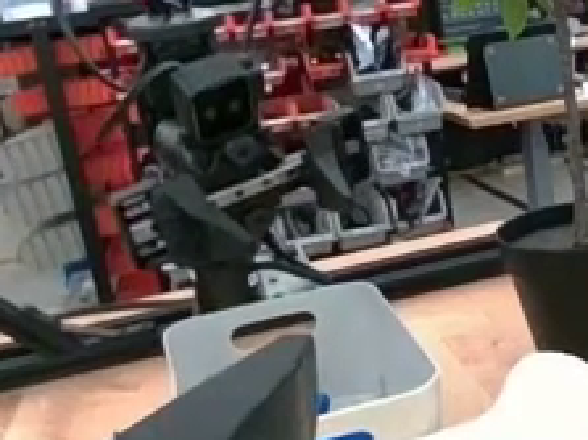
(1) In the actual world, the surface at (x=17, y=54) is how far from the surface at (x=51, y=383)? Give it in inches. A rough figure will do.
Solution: about 88in
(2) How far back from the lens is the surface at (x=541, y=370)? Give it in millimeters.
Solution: about 402mm
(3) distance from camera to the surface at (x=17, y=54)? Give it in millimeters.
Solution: about 2798mm
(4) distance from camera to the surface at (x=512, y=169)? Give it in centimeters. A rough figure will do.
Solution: about 437cm
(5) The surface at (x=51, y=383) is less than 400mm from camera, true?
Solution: no
